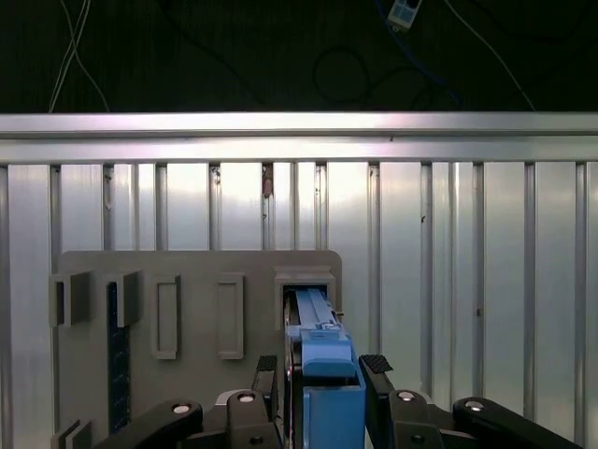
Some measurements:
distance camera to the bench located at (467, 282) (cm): 28.2
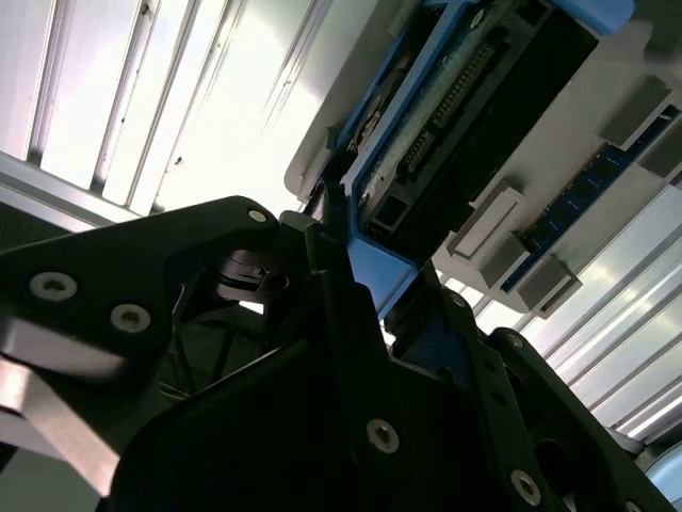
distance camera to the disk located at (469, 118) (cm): 9.9
